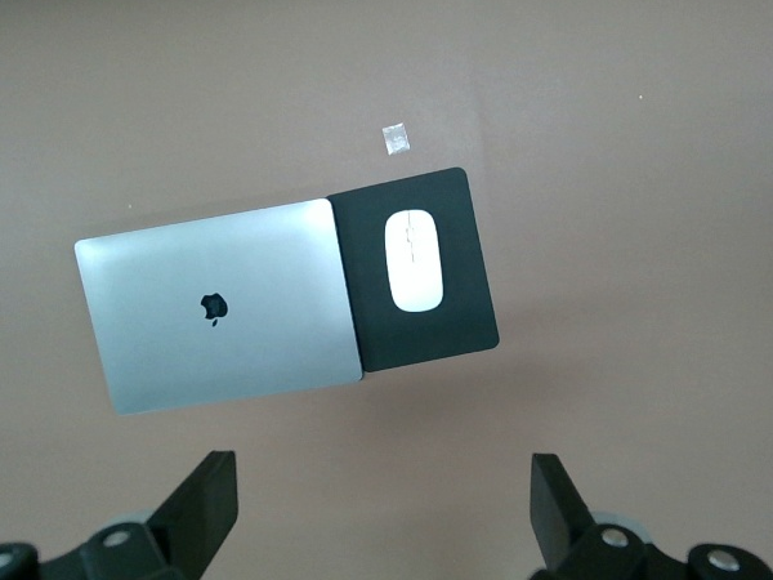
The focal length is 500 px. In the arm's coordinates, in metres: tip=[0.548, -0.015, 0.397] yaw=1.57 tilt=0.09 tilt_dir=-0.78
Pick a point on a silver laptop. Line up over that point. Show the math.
Silver laptop: pixel (219, 308)
Where the gripper would land: (428, 278)
Gap right in the picture ≈ -0.235 m
Gap up in the picture ≈ -0.030 m
Picture right, in the arm's axes = (cos(yaw), sin(yaw)) = (cos(1.57), sin(1.57)) = (0.001, 1.000)
Picture up, in the arm's axes = (-sin(yaw), cos(yaw)) = (-1.000, 0.001)
Move = gap right · picture right + gap up · picture up = -0.235 · (0.001, 1.000) + (-0.030) · (-1.000, 0.001) = (0.030, -0.235) m
Target = tip + move = (0.548, -0.015) + (0.030, -0.235) = (0.578, -0.250) m
Distance to move = √(0.030² + (-0.235)²) = 0.237 m
Lined up before moving (within 0.02 m)? 0.237 ≥ 0.02, so no
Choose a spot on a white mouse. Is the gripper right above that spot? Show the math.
White mouse: pixel (410, 235)
Where the gripper would land: (428, 278)
Gap right in the picture ≈ -0.020 m
Gap up in the picture ≈ 0.048 m
Picture right, in the arm's axes = (cos(yaw), sin(yaw)) = (cos(1.57), sin(1.57)) = (0.001, 1.000)
Picture up, in the arm's axes = (-sin(yaw), cos(yaw)) = (-1.000, 0.001)
Move = gap right · picture right + gap up · picture up = -0.020 · (0.001, 1.000) + 0.048 · (-1.000, 0.001) = (-0.048, -0.020) m
Target = tip + move = (0.548, -0.015) + (-0.048, -0.020) = (0.500, -0.035) m
Distance to move = √((-0.048)² + (-0.020)²) = 0.052 m
Lined up (within 0.02 m)? 0.052 ≥ 0.02, so no
